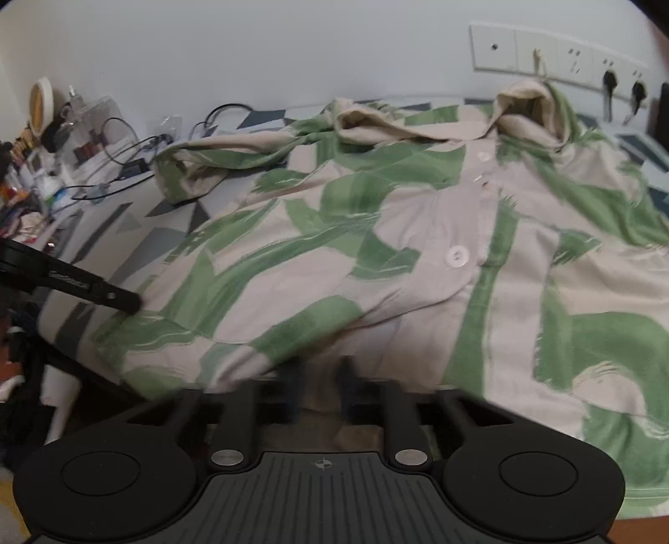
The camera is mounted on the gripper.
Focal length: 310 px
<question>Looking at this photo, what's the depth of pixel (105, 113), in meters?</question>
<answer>0.475 m or so.</answer>
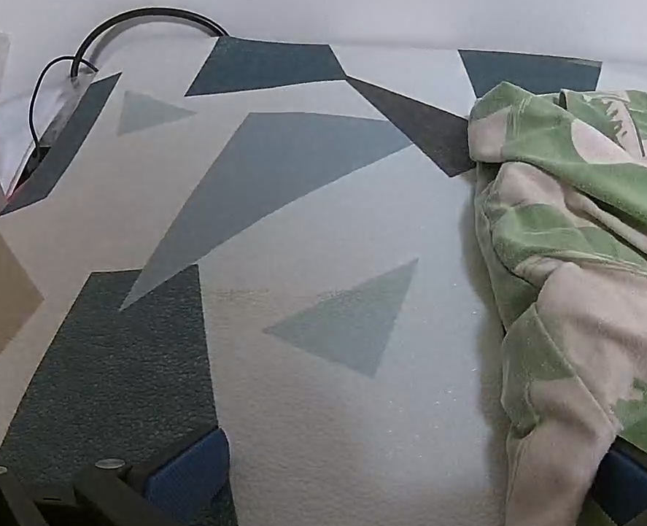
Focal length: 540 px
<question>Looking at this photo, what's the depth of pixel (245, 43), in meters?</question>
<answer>0.383 m or so.</answer>
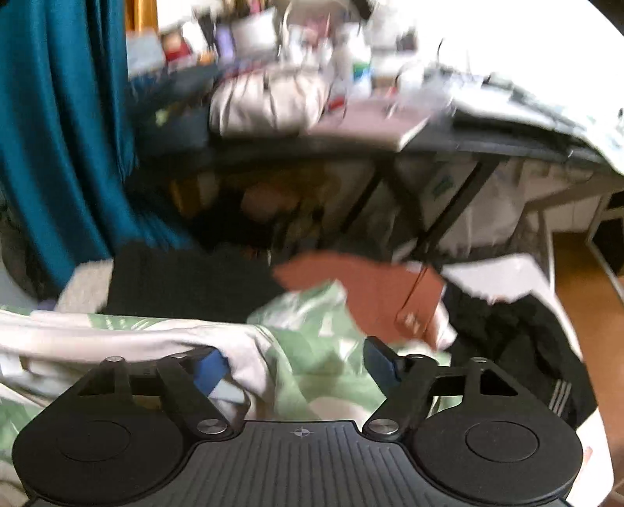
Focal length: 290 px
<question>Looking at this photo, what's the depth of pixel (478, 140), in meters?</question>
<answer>0.367 m or so.</answer>
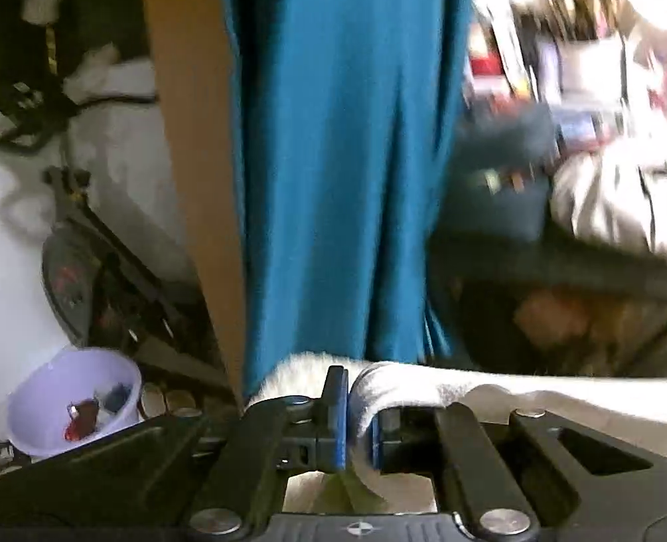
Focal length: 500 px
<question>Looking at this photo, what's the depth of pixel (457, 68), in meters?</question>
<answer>0.526 m or so.</answer>
